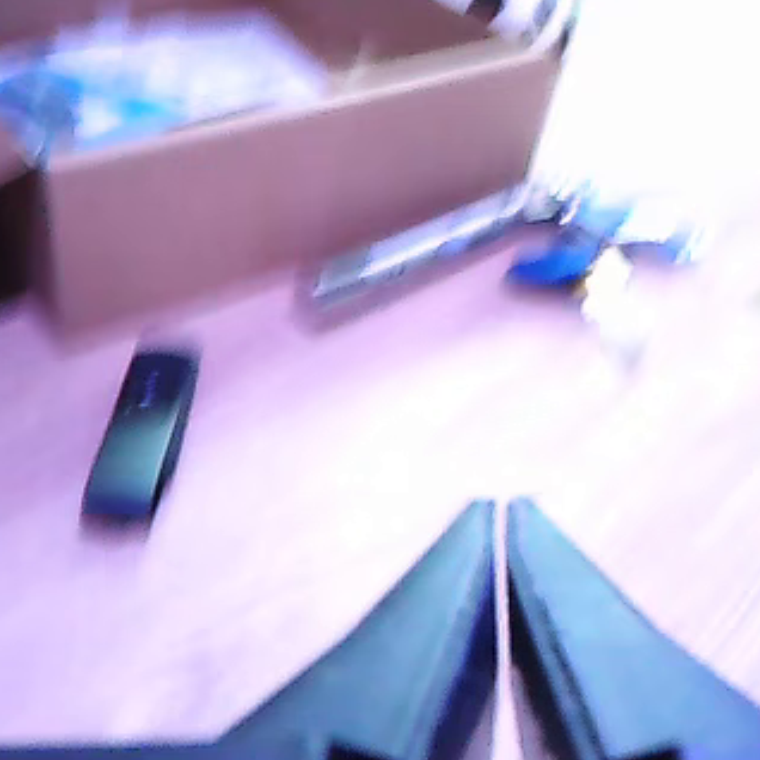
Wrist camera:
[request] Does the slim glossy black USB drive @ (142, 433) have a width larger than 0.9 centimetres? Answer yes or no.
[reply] Yes
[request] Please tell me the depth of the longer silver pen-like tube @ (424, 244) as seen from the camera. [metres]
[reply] That's 0.375 metres.
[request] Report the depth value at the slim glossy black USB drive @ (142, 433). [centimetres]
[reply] About 28.3 centimetres.
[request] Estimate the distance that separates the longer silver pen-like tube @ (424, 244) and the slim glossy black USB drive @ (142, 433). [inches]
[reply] That's roughly 5.0 inches.
